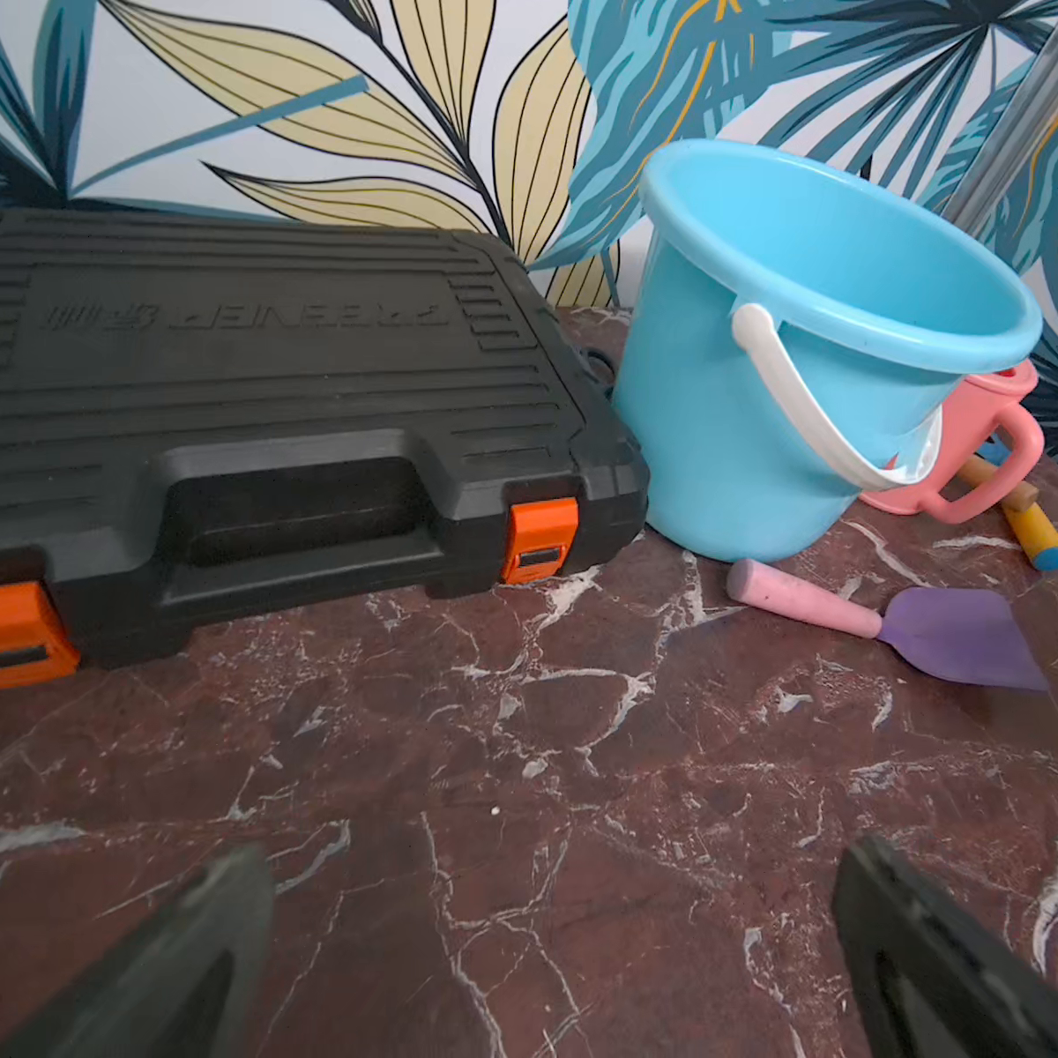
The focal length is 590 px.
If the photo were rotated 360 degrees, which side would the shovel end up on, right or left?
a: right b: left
a
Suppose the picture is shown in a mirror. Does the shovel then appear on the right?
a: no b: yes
a
